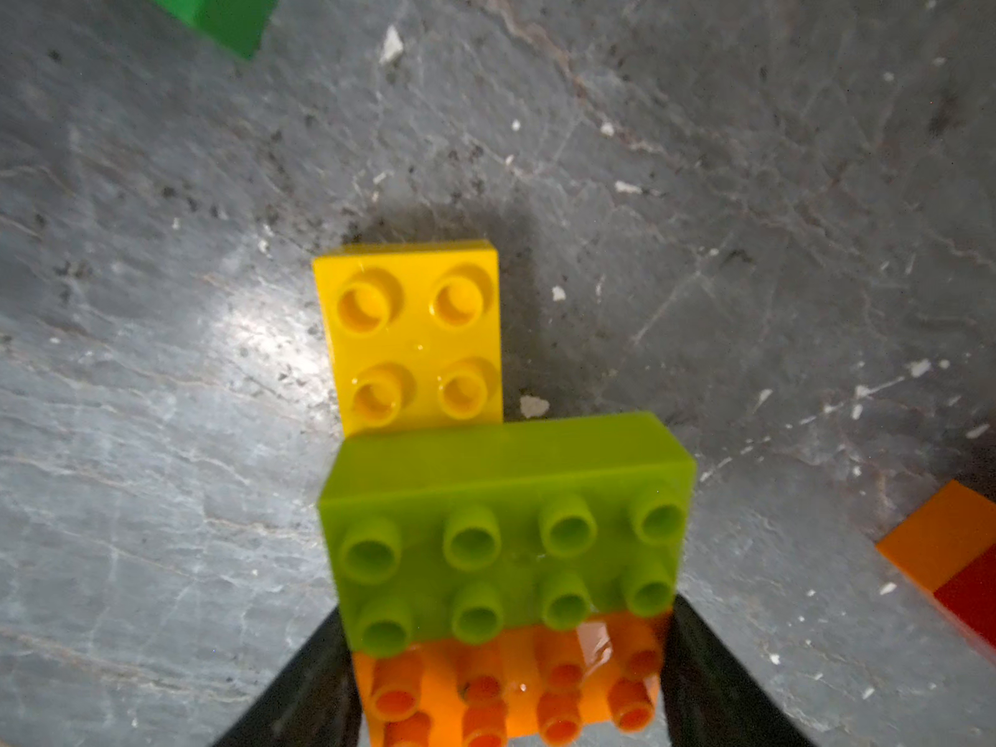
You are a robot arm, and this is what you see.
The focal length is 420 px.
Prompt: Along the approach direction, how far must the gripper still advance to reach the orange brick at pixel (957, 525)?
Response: 0.034 meters.

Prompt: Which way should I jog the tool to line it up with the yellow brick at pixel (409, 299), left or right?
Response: Left.

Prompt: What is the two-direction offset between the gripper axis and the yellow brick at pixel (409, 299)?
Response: Left by 0.019 meters / up by 0.067 meters.

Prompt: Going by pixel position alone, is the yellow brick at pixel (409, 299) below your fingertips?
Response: No.

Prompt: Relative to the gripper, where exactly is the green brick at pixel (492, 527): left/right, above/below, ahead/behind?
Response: Left by 0.005 meters / up by 0.037 meters / back by 0.013 meters.

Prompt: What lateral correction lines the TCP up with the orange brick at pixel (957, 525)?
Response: Right by 0.134 meters.

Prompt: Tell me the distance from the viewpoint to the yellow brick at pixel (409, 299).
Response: 0.071 meters.

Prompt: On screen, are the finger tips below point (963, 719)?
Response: No.

